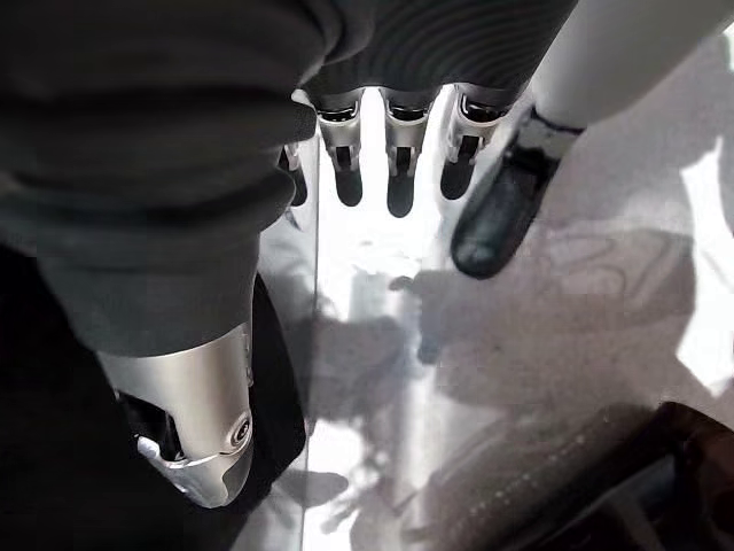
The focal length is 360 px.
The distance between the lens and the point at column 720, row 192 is 426 mm.
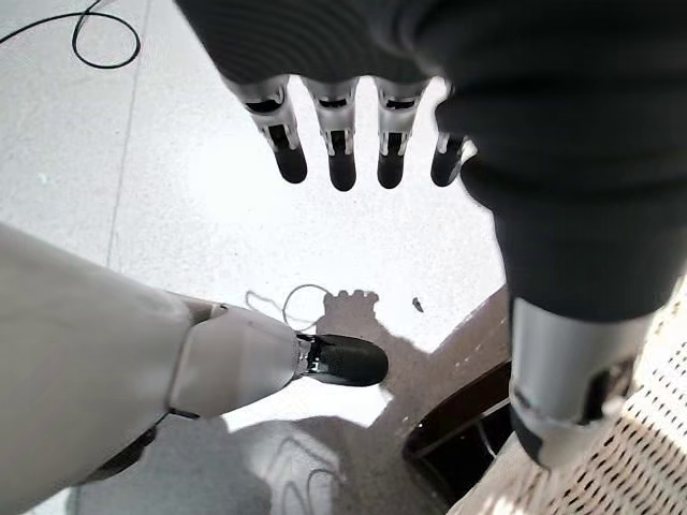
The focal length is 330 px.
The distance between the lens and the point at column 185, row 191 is 549 mm.
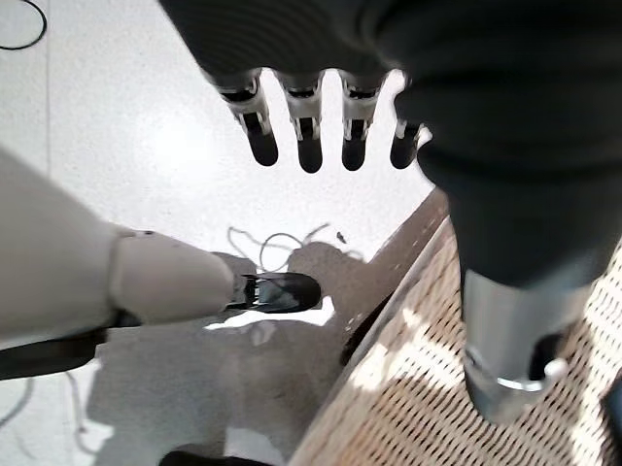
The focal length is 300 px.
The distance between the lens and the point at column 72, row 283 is 179 mm.
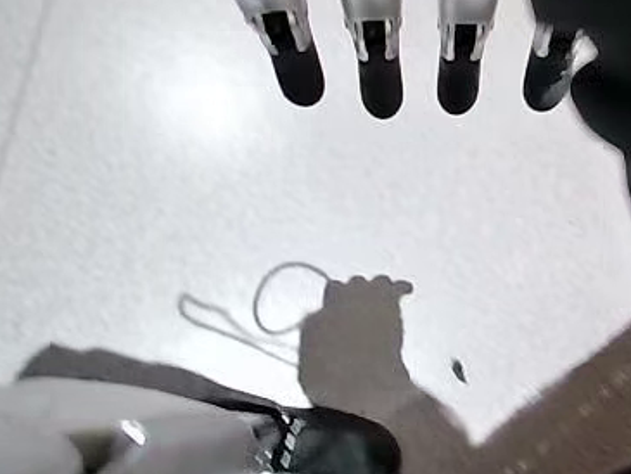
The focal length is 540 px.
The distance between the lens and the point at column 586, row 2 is 55 mm.
